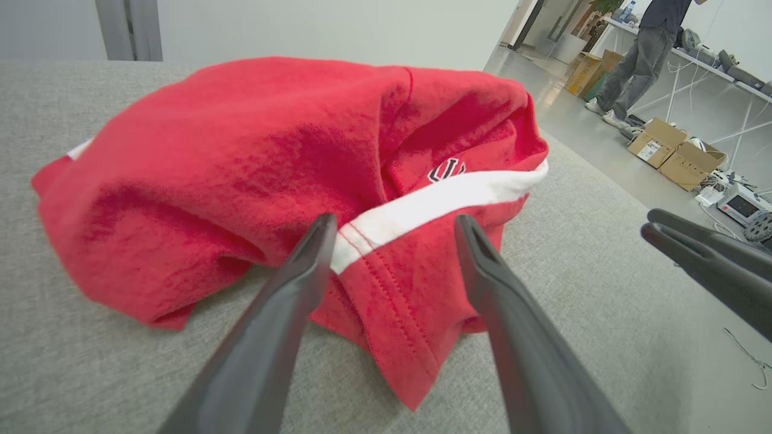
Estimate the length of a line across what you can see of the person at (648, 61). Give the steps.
Physical size ≈ 28.5 cm
Opposite edges: (629, 49), (661, 69)
Size in pixels = √((661 - 629)² + (69 - 49)²) = 38 px
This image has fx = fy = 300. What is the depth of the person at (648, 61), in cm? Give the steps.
Distance = focal length × physical size / size in pixels = 300 × 28.5 / 38 = 225.0 cm
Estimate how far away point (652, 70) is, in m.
2.189
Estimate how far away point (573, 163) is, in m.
0.401
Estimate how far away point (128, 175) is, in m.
0.078
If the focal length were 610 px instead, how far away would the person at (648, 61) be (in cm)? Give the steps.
Distance = focal length × physical size / size in pixels = 610 × 28.5 / 38 = 457.5 cm
